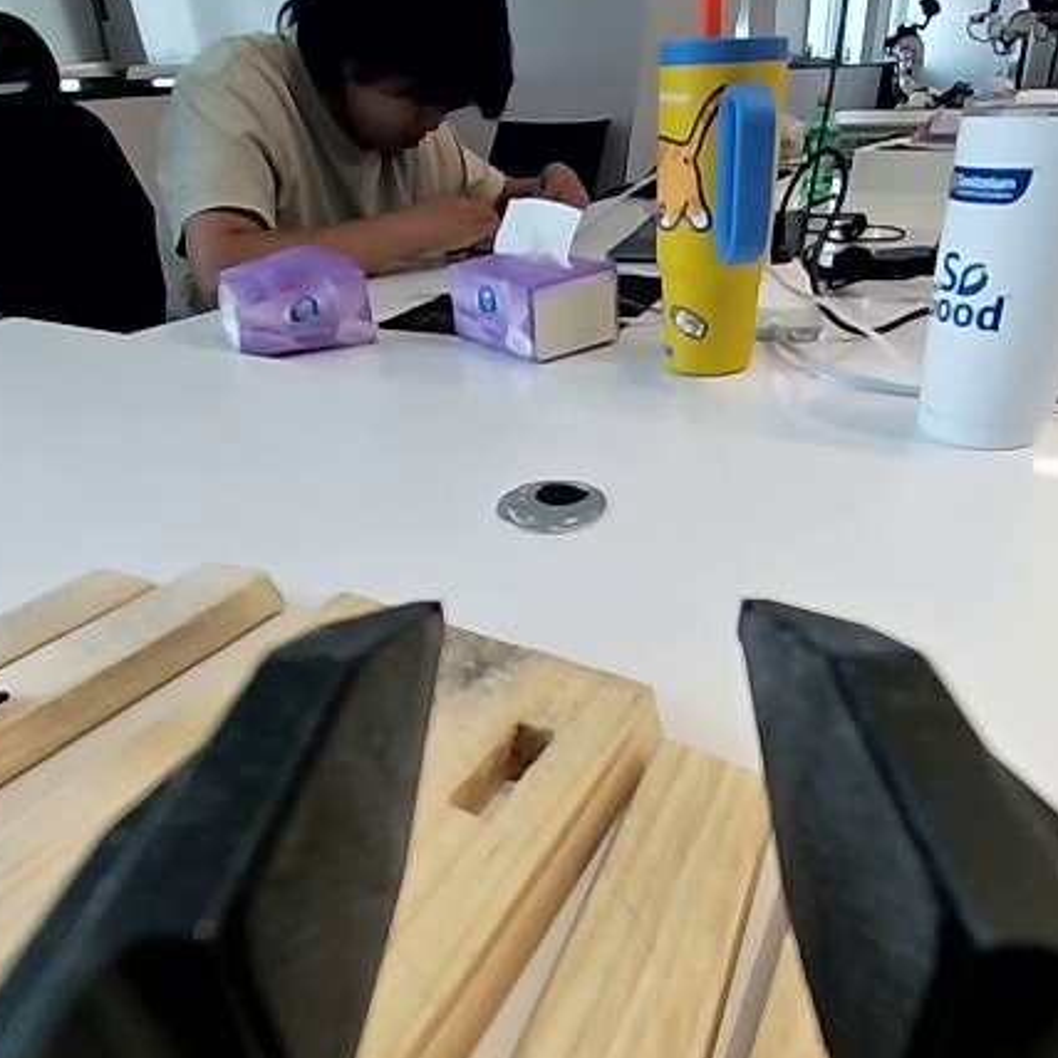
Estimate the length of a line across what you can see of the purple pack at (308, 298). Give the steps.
Actual size: about 12.5 cm
Edge pixels: (221, 312), (368, 290)
Size in pixels = sqrt((368 - 221)^2 + (312 - 290)^2) = 149 px
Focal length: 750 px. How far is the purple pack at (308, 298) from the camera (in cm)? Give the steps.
Distance = focal length * actual size / size in pixels = 750 * 12.5 / 149 = 62.9 cm
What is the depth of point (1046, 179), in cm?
35.1
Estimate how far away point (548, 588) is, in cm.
32.6
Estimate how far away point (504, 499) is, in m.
0.397
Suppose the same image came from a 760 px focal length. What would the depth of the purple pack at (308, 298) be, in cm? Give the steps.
Distance = focal length * actual size / size in pixels = 760 * 12.5 / 149 = 63.8 cm
